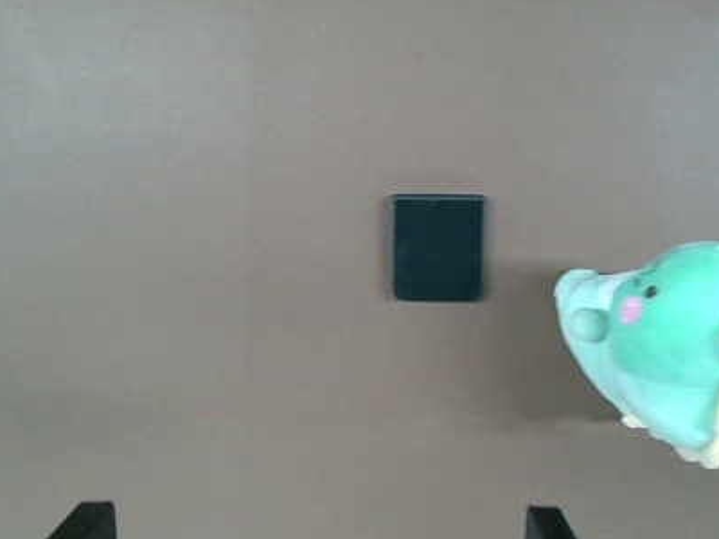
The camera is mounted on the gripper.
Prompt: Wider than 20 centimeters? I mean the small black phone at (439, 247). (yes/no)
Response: No.

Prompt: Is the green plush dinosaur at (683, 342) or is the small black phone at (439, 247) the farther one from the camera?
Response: small black phone

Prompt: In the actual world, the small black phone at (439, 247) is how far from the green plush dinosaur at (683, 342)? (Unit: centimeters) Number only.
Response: 21.5

